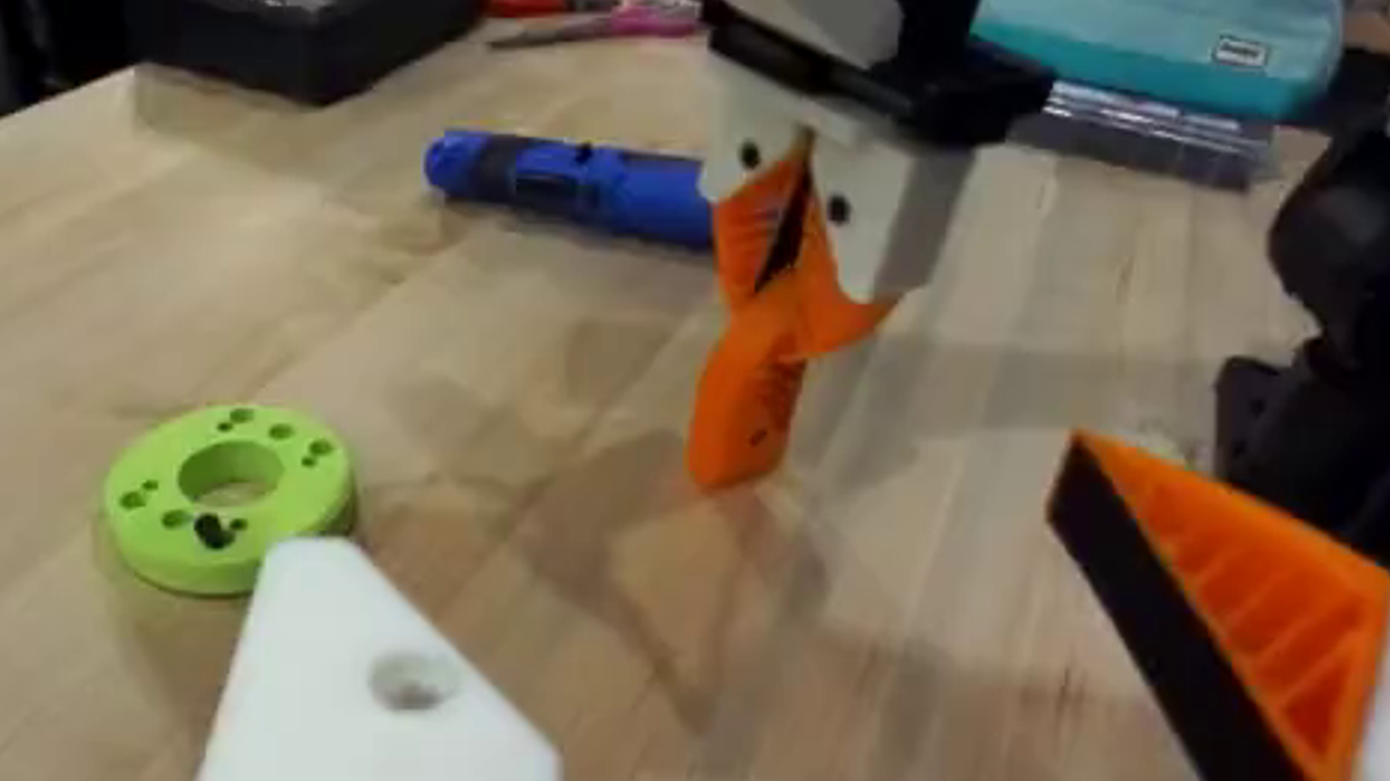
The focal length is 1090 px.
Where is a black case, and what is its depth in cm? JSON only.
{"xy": [302, 1], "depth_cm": 70.4}
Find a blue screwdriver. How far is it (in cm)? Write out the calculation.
Position in the image: (571, 180)
Endpoints: (563, 217), (575, 144)
Size in the image = sqrt((575 - 563)^2 + (217 - 144)^2) = 74 px
Physical size ≈ 4.1 cm
Distance from the camera = focal length * physical size / size in the image = 1090 * 4.1 / 74 = 60.4 cm
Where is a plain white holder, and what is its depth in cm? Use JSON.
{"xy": [368, 740], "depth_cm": 9.6}
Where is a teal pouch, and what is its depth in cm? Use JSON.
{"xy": [1161, 10], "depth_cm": 72.3}
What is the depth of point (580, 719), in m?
0.35
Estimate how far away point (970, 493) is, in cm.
45.1
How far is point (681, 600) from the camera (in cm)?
39.3
